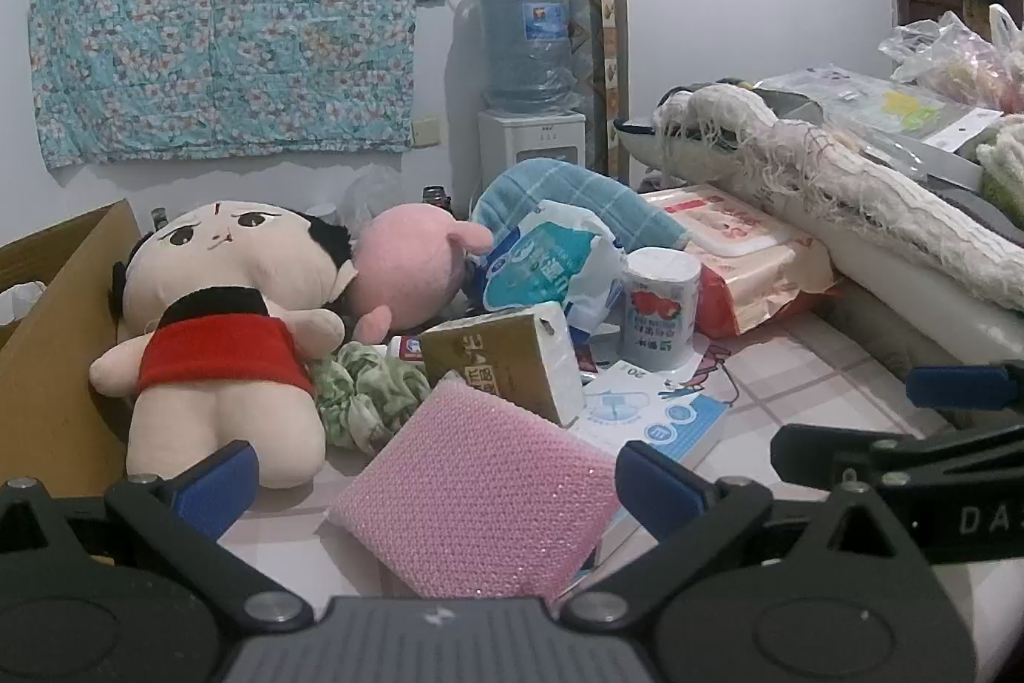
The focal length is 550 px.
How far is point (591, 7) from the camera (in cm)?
137.9
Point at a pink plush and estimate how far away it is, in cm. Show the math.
Pixel: (415, 264)
Edge pixels: (363, 324), (448, 211)
Span in the image = √((448 − 363)² + (324 − 211)²) = 141 px
True span ≈ 9.4 cm
Distance = focal length × true span / span in the image = 550 × 9.4 / 141 = 36.7 cm
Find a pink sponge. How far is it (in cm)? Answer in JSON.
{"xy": [477, 508], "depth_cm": 19.6}
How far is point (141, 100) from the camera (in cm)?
137.7
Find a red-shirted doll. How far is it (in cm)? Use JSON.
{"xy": [226, 331], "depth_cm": 26.2}
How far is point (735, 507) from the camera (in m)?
0.077
